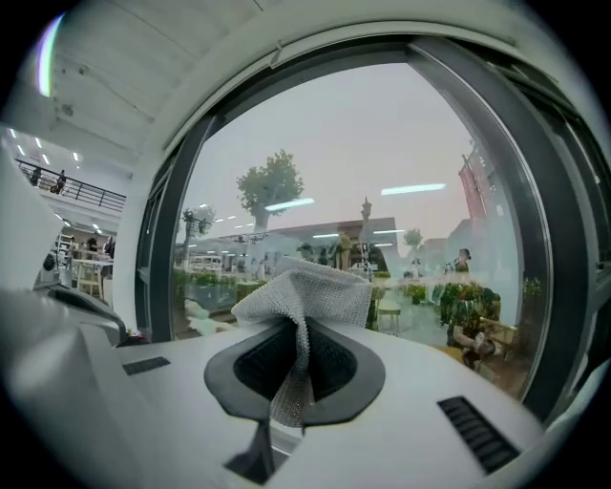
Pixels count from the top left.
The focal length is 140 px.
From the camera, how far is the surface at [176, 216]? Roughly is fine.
Roughly 0.73 meters.

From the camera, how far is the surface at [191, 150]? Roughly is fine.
Roughly 0.79 meters.

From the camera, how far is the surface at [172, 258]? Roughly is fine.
Roughly 0.70 meters.

